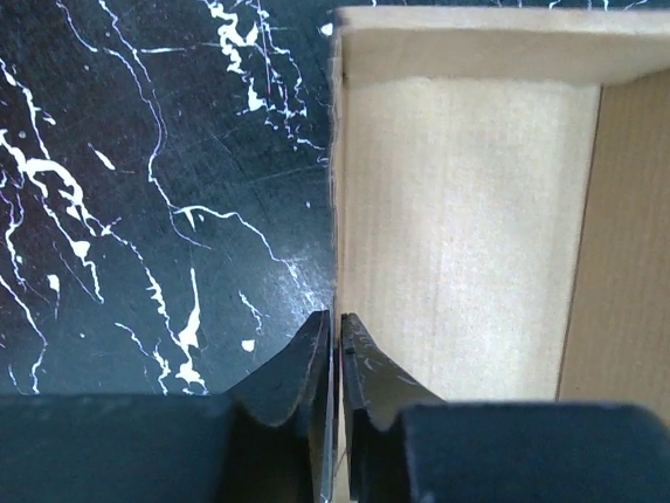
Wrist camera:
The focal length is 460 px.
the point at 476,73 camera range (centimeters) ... 15.0
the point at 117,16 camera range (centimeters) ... 17.7
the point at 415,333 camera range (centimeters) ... 17.6
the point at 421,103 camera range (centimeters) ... 16.0
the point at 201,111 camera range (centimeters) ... 17.8
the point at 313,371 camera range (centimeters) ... 9.5
